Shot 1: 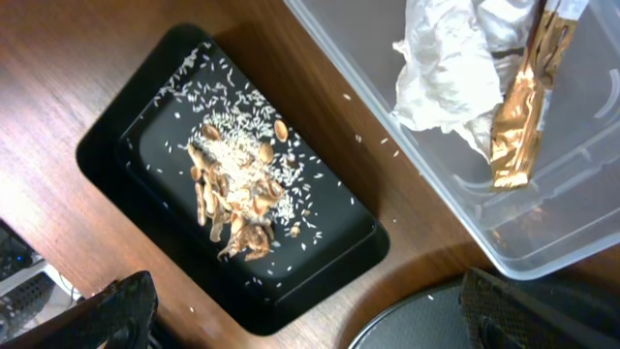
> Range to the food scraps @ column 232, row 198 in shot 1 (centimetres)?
32.2cm.
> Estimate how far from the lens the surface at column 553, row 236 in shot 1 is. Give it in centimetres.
21.8cm.
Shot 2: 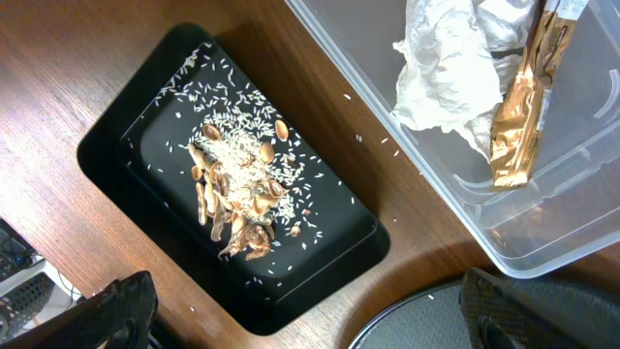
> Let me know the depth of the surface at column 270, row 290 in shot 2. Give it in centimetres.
36.2cm.
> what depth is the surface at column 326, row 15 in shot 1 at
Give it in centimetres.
26.9cm.
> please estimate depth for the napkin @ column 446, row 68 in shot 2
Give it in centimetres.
23.1cm.
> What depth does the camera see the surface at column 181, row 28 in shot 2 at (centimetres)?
26.1cm.
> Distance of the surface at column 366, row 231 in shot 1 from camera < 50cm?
Yes.
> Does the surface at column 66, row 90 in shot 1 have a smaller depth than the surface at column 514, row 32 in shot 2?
No.
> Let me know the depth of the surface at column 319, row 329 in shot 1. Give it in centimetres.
36.9cm.
